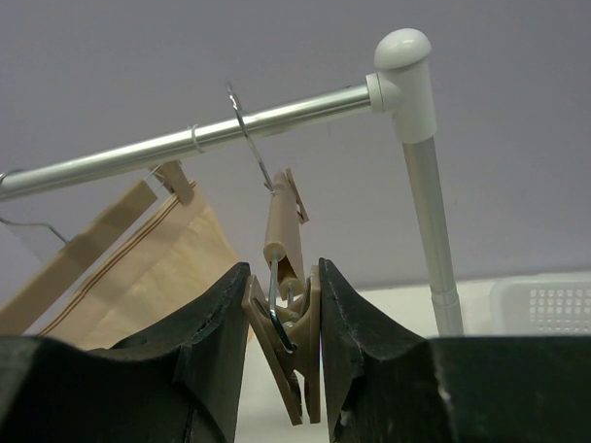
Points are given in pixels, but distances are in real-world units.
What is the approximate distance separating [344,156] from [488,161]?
0.189 metres

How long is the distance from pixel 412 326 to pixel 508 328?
0.155 meters

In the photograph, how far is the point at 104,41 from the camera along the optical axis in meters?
0.470

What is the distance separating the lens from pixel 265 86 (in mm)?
477

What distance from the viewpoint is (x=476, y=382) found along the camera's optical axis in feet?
0.106

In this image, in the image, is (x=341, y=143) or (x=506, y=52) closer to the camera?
(x=506, y=52)

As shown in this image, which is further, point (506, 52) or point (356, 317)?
point (506, 52)

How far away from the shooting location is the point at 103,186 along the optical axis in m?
0.632

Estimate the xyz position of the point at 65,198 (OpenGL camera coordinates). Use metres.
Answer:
(-0.400, 0.040, -0.665)

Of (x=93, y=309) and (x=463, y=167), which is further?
(x=463, y=167)

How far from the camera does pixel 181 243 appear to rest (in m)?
0.416

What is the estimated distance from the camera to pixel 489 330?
56.4 cm

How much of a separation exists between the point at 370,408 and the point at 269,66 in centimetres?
47.5

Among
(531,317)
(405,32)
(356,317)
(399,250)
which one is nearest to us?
(356,317)

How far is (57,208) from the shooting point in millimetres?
688

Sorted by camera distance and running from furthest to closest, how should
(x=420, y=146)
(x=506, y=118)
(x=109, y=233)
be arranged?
1. (x=506, y=118)
2. (x=109, y=233)
3. (x=420, y=146)

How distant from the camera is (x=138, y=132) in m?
0.550

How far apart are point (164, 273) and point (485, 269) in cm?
49.9

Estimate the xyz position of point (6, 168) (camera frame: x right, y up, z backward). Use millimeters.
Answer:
(-486, 89, -640)

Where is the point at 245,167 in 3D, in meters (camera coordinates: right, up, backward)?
(-0.073, 0.079, -0.566)

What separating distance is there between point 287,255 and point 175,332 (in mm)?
65

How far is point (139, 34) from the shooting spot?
1.503 ft

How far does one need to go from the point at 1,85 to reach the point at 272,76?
391 millimetres
